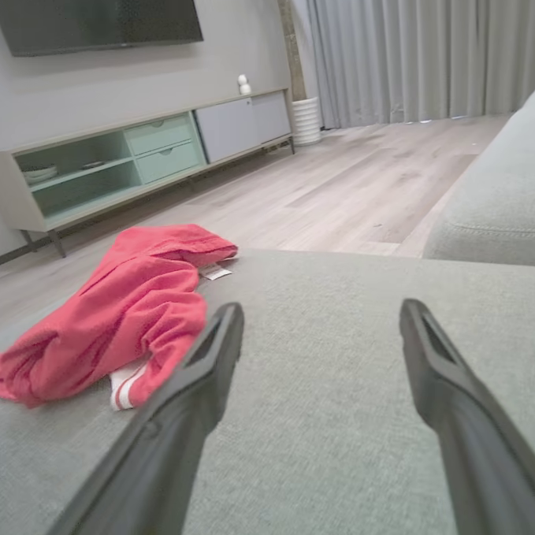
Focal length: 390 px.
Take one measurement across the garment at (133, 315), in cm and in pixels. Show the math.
True size ≈ 24.8 cm
Edges: (29, 406), (223, 238)
Apparent size = √((223 − 29)² + (406 − 238)²) = 257 px
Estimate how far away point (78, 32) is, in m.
1.876
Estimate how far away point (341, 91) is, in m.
3.833
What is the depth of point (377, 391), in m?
0.229
